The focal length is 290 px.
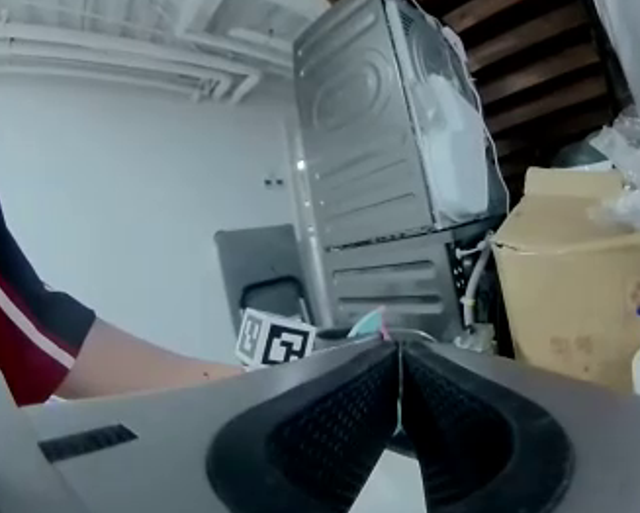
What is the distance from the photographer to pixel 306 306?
2.54 m

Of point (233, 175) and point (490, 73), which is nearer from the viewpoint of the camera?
point (490, 73)

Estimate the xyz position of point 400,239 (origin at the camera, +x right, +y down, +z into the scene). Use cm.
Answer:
(21.6, -4.2, 79.2)

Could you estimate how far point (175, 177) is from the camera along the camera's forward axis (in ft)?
7.17

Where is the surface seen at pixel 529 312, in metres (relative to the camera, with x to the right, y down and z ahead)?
(0.255, 0.083, 0.315)

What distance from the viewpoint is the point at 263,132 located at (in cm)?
259.6

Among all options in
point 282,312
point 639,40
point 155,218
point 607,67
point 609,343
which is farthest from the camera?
point 282,312

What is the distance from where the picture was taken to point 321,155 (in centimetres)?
98.0

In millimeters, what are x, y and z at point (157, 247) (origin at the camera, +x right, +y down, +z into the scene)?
(-1136, -28, 2097)

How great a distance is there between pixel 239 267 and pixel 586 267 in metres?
2.20

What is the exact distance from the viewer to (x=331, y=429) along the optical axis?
79mm

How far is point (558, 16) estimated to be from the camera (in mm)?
901

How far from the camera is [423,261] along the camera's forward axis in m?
0.74

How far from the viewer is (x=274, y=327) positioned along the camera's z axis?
385 mm

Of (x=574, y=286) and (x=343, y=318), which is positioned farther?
(x=343, y=318)

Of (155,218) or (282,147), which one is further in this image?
(282,147)

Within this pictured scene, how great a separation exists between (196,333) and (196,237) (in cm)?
67.3

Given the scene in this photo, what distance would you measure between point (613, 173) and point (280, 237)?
2.25 m

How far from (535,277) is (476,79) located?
73.20 inches

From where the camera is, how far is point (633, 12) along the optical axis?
0.50 metres

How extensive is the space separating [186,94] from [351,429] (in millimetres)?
2752

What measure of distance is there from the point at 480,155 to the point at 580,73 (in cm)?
136.4

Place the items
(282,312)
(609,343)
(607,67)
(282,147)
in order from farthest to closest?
(282,147)
(282,312)
(607,67)
(609,343)
